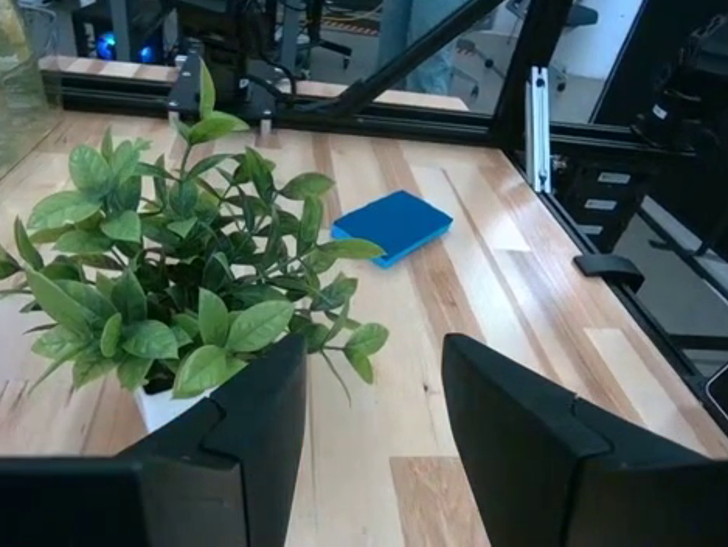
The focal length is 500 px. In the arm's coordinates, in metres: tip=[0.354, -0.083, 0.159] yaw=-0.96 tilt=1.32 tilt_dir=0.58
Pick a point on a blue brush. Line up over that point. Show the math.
Blue brush: at (396, 221)
Going straight down, the gripper lands: below the picture
Error right in the picture ≈ 0.060 m
Error up in the picture ≈ 0.322 m
Picture right, in the arm's axes = (cos(yaw), sin(yaw)) = (cos(-0.96), sin(-0.96)) = (0.574, -0.819)
Picture up, in the arm's axes = (-sin(yaw), cos(yaw)) = (0.819, 0.574)
Move = error right × picture right + error up × picture up = 0.060 × (0.574, -0.819) + 0.322 × (0.819, 0.574) = (0.298, 0.136) m
Target = tip + move = (0.354, -0.083) + (0.298, 0.136) = (0.652, 0.053) m
Distance to move = √(0.298² + 0.136²) = 0.328 m
Already lined up (within 0.02 m)? 0.328 ≥ 0.02, so no
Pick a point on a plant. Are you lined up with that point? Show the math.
Plant: at (176, 285)
Going straight down, the gripper lands: below the picture
Error right in the picture ≈ -0.070 m
Error up in the picture ≈ 0.087 m
Picture right, in the arm's axes = (cos(yaw), sin(yaw)) = (cos(-0.96), sin(-0.96)) = (0.574, -0.819)
Picture up, in the arm's axes = (-sin(yaw), cos(yaw)) = (0.819, 0.574)
Move = error right × picture right + error up × picture up = -0.070 × (0.574, -0.819) + 0.087 × (0.819, 0.574) = (0.031, 0.107) m
Target = tip + move = (0.354, -0.083) + (0.031, 0.107) = (0.385, 0.024) m
Distance to move = √(0.031² + 0.107²) = 0.111 m
Lined up (within 0.02 m)? 0.111 ≥ 0.02, so no
